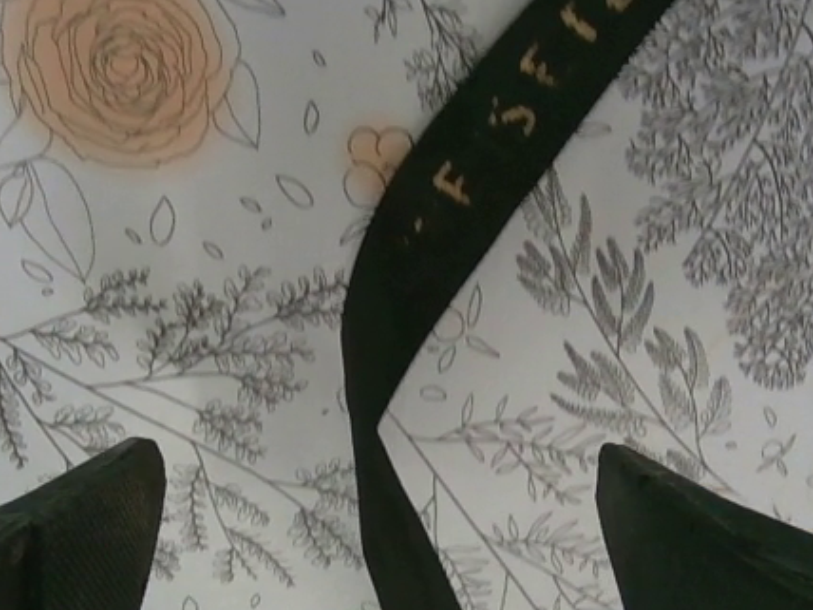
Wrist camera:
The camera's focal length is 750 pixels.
Prompt: The black ribbon near (494,141): nearer than 20 cm to the end effector's fingertips?
A: Yes
B: No
Response: A

